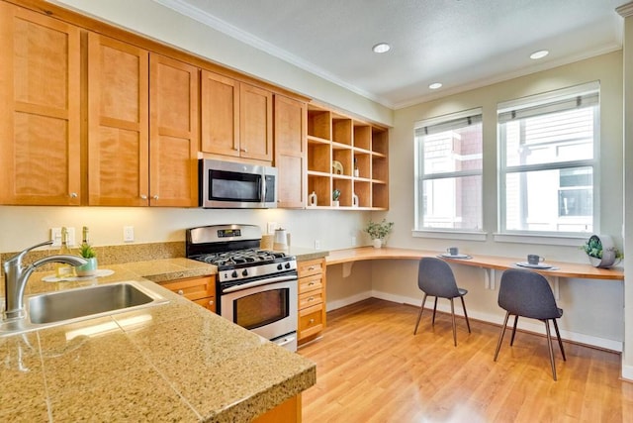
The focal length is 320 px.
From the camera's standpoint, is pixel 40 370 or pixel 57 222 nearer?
pixel 40 370

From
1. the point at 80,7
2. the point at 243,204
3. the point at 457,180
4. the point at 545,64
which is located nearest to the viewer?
the point at 80,7

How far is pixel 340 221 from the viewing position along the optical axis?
4.37 metres

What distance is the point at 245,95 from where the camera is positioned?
288 centimetres

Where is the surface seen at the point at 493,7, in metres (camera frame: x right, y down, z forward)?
(1.32, -1.52, 2.38)

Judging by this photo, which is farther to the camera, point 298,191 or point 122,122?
point 298,191

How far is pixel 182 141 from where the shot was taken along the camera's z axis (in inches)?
97.8

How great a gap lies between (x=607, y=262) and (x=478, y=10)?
2.43m

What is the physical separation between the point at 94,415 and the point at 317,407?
5.97 feet

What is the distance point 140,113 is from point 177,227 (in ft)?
3.21

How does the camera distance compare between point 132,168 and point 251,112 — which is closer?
point 132,168

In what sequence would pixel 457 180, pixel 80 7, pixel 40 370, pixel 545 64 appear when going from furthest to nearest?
pixel 457 180 → pixel 545 64 → pixel 80 7 → pixel 40 370

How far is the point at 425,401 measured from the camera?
218 cm

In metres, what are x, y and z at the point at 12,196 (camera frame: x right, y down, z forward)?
(-1.73, -0.08, 1.82)

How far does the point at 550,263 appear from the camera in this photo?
10.6ft

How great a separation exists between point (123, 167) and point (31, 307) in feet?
3.60

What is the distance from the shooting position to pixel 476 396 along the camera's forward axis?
7.35 feet

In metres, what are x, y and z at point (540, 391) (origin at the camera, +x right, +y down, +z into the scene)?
(1.60, 1.29, 2.29)

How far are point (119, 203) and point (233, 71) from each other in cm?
144

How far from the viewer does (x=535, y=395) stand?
224 centimetres

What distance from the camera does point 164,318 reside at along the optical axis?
1.17 metres

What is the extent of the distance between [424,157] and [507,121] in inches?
41.7

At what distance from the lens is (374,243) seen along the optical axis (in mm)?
4555
